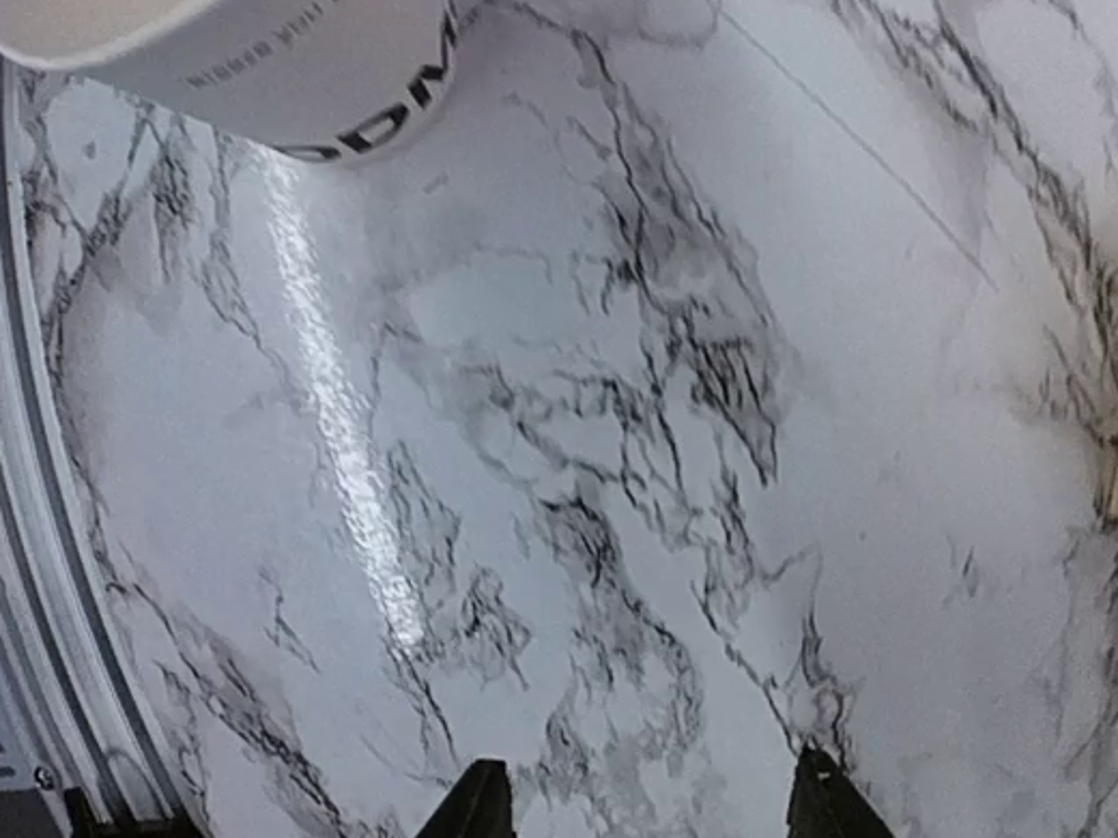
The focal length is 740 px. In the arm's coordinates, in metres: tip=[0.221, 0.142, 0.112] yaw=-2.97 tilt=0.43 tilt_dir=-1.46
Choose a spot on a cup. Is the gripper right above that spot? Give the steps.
Cup: pixel (295, 29)
Going straight down, the gripper lands at: (637, 601)
Gap right in the picture: about -0.056 m
Gap up in the picture: about 0.116 m
Picture right, in the arm's axes = (cos(yaw), sin(yaw)) = (cos(-2.97), sin(-2.97)) = (-0.985, -0.171)
Picture up, in the arm's axes = (-sin(yaw), cos(yaw)) = (0.171, -0.985)
Move = gap right * picture right + gap up * picture up = -0.056 * (-0.985, -0.171) + 0.116 * (0.171, -0.985) = (0.075, -0.105) m
Target = tip + move = (0.221, 0.142) + (0.075, -0.105) = (0.296, 0.037) m
Length of the move = sqrt(0.075^2 + (-0.105)^2) = 0.129 m
Lined up (within 0.02 m)? 0.129 >= 0.02, so no
